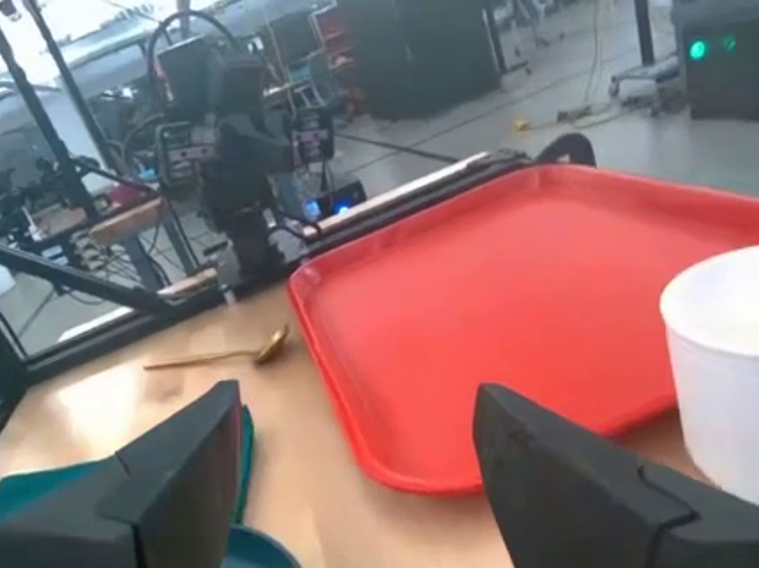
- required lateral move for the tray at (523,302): Right
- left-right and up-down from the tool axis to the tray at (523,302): 171 millimetres to the right; 103 millimetres down
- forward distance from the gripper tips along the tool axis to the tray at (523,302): 361 millimetres
